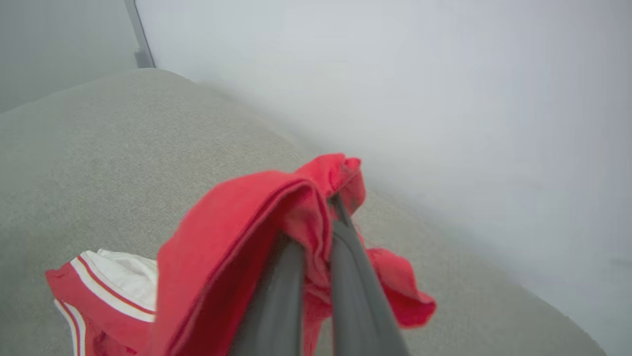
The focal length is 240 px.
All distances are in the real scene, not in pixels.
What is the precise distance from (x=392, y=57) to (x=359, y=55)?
67 millimetres

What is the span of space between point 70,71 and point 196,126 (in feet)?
2.365

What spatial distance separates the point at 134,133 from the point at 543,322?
726 millimetres

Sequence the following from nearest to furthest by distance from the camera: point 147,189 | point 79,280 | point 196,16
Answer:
point 79,280
point 147,189
point 196,16

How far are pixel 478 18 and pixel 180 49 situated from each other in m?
0.873

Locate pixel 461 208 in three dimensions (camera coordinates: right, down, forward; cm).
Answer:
(32.6, 7.3, 53.2)

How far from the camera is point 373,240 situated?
1.182ft

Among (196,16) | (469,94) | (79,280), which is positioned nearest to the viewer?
(79,280)

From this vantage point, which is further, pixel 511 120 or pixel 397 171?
pixel 397 171

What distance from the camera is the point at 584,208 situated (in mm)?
390

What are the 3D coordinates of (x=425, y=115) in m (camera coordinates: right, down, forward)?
(0.215, -0.116, 0.466)

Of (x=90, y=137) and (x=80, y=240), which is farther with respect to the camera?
(x=90, y=137)

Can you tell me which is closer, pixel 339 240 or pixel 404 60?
pixel 339 240

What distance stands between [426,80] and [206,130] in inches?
16.58

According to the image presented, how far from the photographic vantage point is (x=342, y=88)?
53.9 cm

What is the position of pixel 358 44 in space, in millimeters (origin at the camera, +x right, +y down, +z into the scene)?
(84, -254, 466)

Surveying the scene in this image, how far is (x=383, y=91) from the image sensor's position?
0.490 meters

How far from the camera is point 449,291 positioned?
0.330m

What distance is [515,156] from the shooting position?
413mm

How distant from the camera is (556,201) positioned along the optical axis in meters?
0.412

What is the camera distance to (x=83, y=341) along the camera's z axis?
228 mm

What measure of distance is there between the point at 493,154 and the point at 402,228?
224mm

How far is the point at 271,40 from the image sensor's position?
1.907 ft
